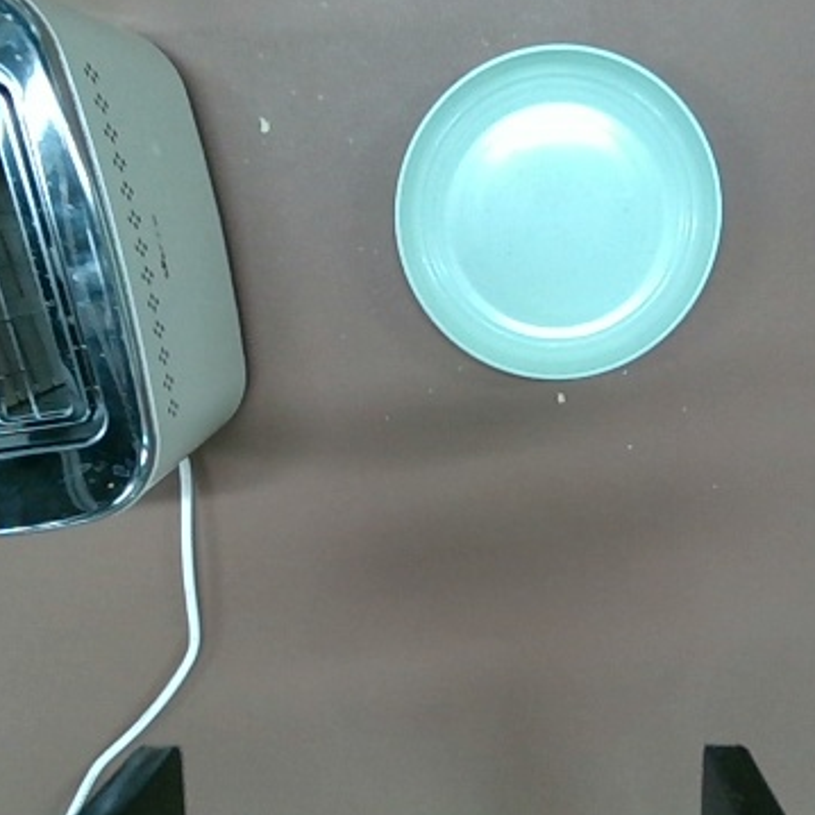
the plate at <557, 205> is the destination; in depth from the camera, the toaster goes farther
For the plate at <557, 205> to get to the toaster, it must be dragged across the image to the left.
